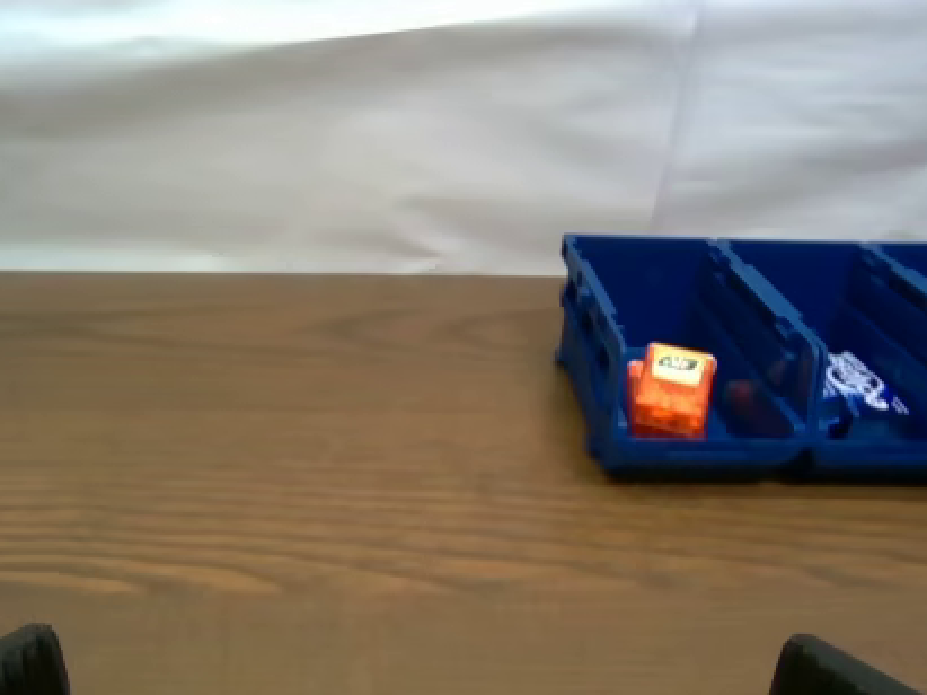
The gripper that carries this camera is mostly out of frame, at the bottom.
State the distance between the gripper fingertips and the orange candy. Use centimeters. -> 33.0 cm.
